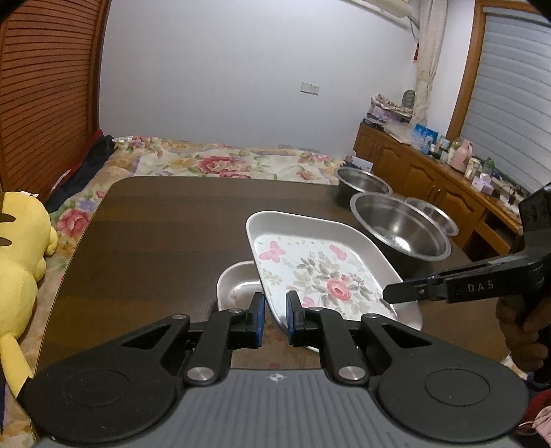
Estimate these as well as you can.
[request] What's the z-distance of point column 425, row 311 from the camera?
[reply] About 0.30 m.
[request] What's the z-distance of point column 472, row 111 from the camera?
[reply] About 1.42 m.
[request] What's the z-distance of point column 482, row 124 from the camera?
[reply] About 1.36 m.
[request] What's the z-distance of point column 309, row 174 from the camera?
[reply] About 1.35 m.
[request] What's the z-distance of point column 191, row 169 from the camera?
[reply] About 1.13 m.
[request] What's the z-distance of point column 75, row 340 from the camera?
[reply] About 0.17 m.
